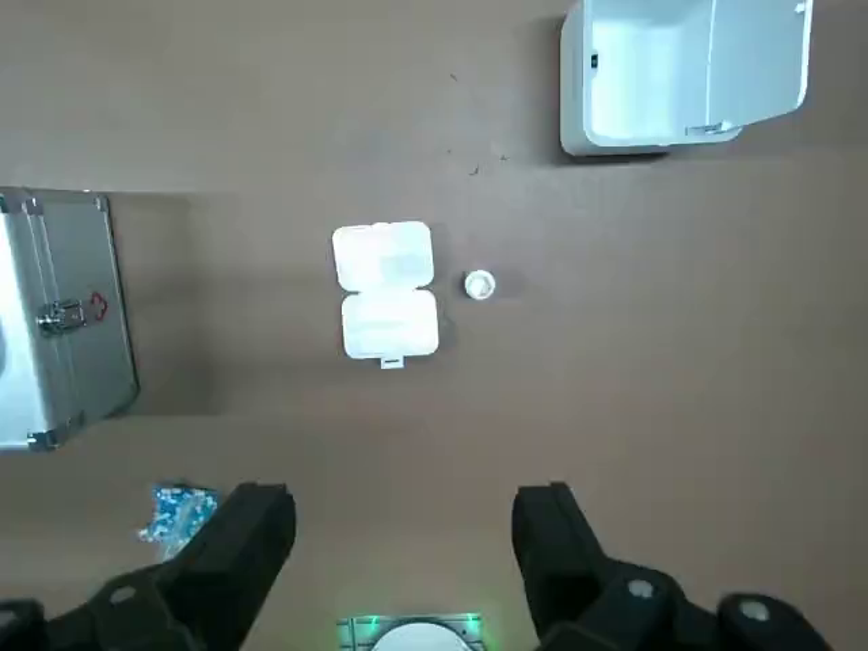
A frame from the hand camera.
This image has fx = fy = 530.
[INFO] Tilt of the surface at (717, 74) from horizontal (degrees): 89
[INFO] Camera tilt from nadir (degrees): 12
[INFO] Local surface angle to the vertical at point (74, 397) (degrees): 0
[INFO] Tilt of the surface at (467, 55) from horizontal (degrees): 0
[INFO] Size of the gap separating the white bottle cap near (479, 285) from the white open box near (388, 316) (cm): 3.6
